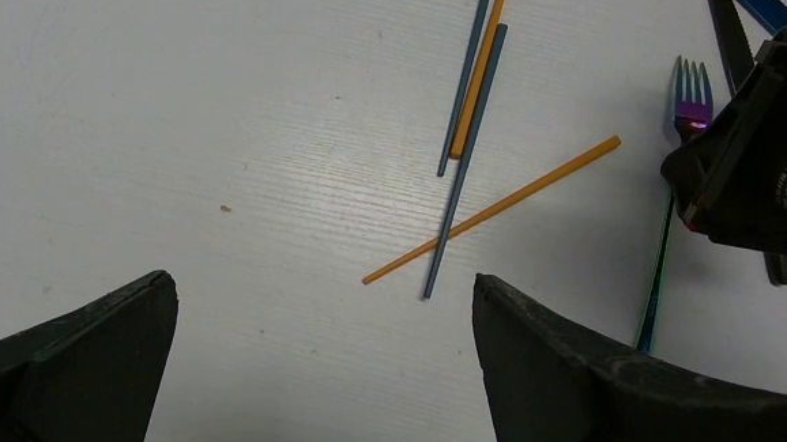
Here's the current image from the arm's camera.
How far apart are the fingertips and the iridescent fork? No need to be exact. 13in
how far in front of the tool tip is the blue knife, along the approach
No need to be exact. 10in
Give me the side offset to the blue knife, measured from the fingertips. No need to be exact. Right by 11in
